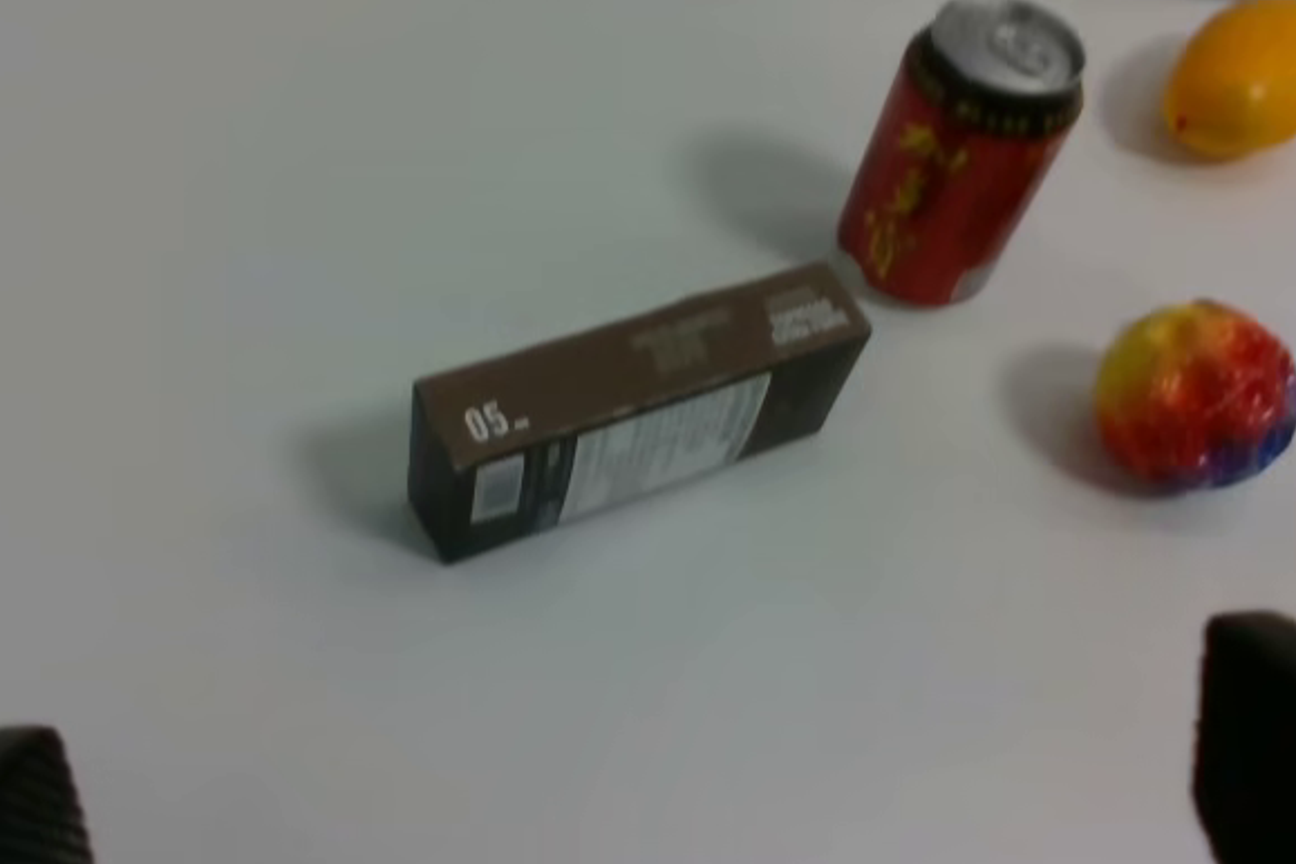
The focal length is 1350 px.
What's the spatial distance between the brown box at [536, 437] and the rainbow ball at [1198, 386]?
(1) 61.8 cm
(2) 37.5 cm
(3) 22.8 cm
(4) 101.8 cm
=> (3)
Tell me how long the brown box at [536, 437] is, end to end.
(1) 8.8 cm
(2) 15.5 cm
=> (2)
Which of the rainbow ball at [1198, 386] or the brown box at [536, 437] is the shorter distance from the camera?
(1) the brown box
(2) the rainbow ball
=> (1)
